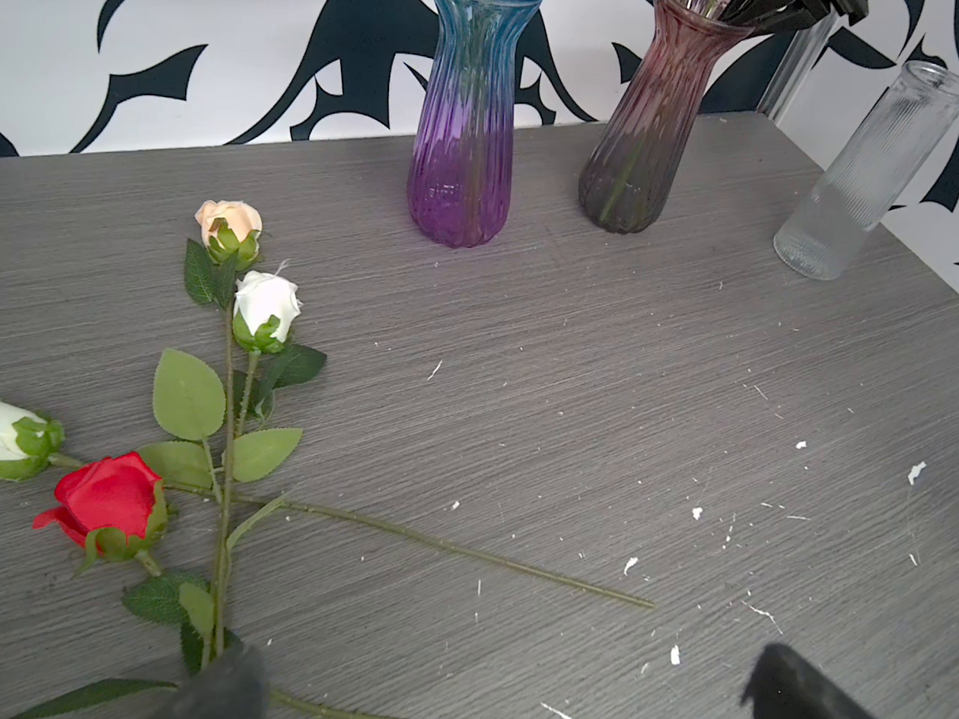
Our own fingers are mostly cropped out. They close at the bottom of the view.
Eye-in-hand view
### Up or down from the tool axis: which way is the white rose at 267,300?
down

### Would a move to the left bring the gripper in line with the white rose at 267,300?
yep

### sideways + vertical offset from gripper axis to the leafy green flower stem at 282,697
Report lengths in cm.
left: 12.5 centimeters, down: 19.4 centimeters

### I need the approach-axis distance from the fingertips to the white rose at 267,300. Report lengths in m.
0.328 meters

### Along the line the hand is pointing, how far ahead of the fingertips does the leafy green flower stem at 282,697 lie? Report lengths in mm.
128 millimeters

